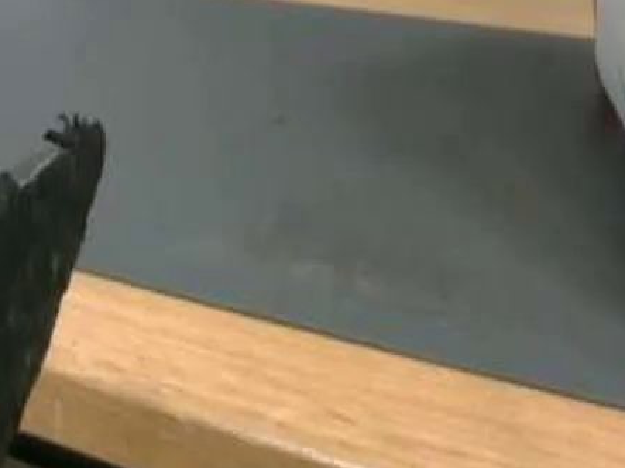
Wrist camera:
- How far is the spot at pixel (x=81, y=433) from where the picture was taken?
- 25.2 centimeters
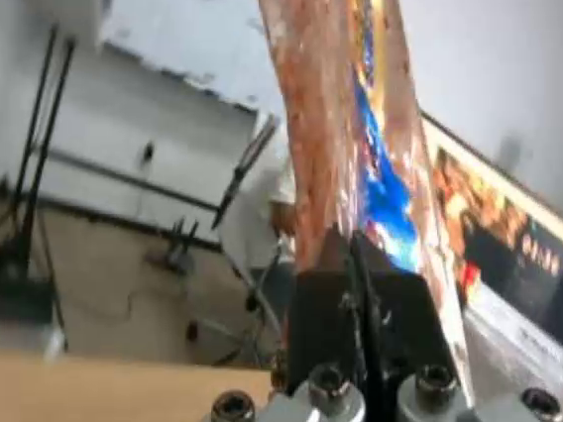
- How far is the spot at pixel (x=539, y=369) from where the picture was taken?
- 48.1 centimeters
